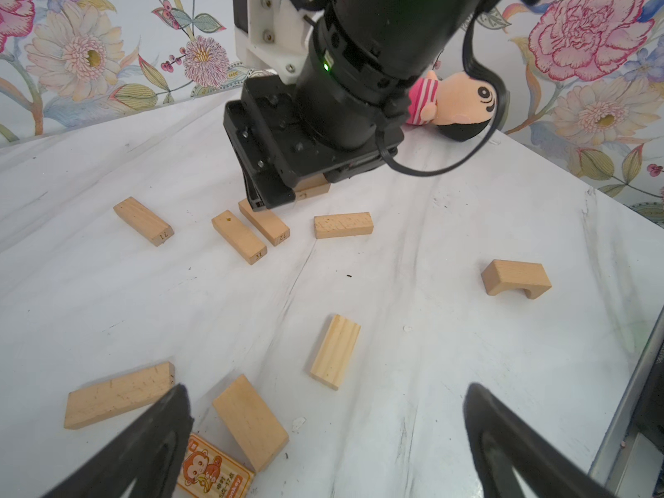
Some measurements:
Q: Which vertical direction in the image takes the gripper away from the printed block located at [214, 472], down or up?
[A] up
[B] down
A: A
Q: gripper needs to avoid the plain block located at [250, 422] — move left or right?
[A] right
[B] left
A: A
Q: As seen in the frame, on which horizontal side of the printed block located at [214, 472] are the fingertips?
[A] right
[B] left
A: A
